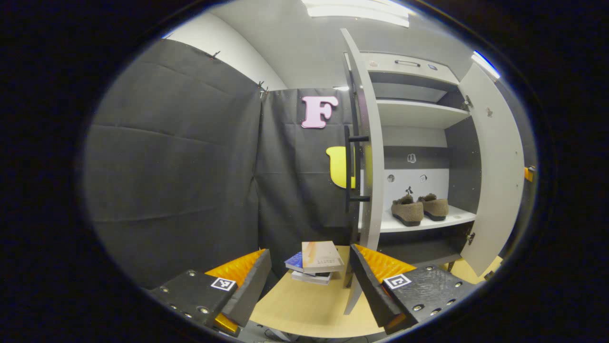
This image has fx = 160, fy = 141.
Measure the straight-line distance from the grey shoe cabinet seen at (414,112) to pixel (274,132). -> ~0.928 meters
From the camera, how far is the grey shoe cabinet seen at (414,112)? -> ~0.430 meters
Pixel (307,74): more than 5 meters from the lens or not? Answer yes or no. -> no
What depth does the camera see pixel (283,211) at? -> ~1.037 meters
